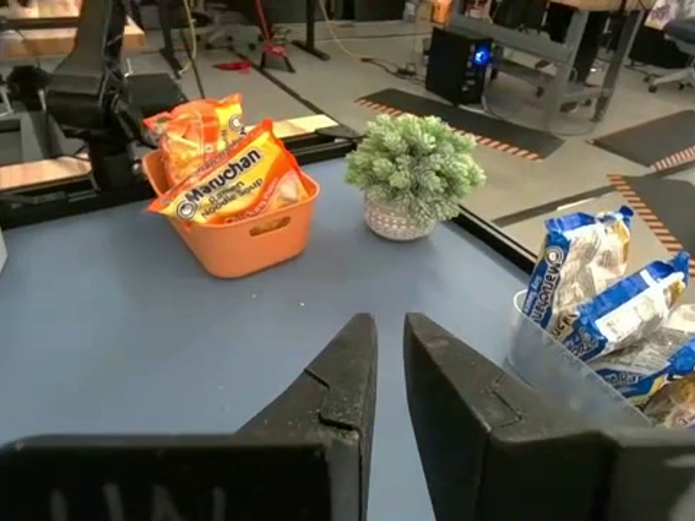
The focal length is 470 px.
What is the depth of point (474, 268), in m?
0.543
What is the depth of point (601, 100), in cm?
345.8
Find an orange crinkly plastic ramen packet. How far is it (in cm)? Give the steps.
Location: (200, 128)
Endpoints: (162, 151), (240, 119)
Apparent size = sqrt((240 - 162)^2 + (151 - 119)^2) = 84 px
True size: about 9.9 cm
Depth = focal length * true size / apparent size = 470 * 9.9 / 84 = 55.4 cm
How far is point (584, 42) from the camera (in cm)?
319.5
